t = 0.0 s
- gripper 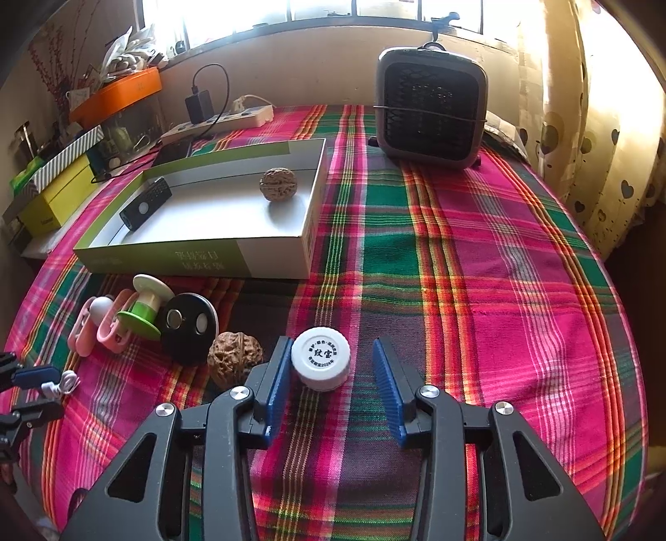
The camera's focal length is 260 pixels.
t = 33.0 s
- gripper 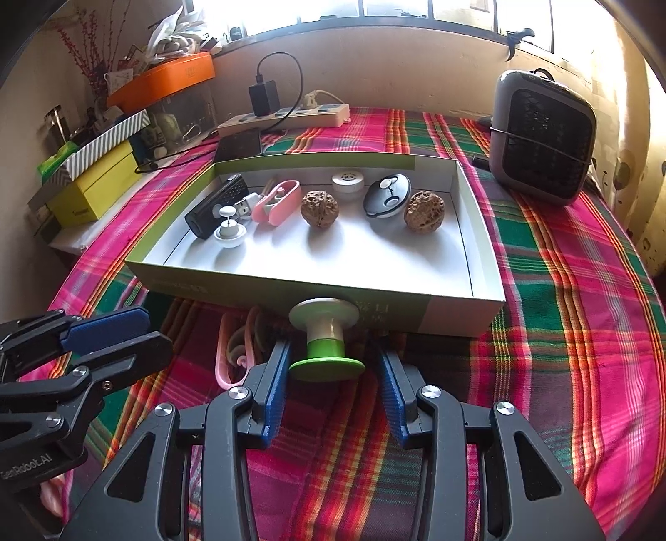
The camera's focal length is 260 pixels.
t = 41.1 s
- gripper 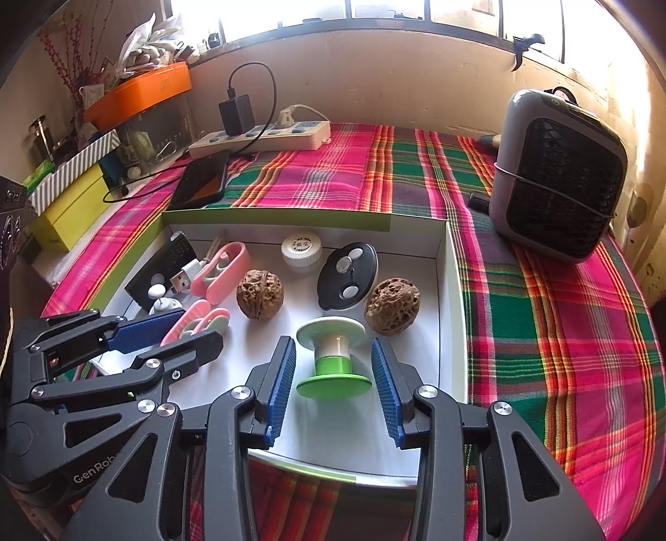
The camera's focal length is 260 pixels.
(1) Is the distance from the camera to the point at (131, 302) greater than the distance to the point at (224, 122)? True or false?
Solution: false
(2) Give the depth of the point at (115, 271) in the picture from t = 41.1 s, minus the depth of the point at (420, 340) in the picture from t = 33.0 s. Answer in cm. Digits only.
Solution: 2.3
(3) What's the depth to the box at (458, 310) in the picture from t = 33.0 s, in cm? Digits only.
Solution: 10.7
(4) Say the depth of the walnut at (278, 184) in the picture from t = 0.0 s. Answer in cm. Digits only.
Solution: 19.6
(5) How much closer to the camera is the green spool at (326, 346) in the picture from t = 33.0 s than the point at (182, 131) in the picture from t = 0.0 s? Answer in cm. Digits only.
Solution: 29.2
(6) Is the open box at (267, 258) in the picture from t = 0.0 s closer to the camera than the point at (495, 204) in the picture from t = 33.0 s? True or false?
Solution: true
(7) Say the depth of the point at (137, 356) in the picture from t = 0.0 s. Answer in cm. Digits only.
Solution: 12.7
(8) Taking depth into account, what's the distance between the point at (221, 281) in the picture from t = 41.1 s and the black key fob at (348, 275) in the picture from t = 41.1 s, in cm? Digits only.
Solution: 8.3
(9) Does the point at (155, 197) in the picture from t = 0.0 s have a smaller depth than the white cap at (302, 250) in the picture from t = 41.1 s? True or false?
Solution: false
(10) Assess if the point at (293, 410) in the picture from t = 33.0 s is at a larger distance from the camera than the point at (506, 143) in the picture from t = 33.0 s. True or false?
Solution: false
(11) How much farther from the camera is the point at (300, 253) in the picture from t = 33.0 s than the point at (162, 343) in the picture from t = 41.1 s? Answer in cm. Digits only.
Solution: 5.3
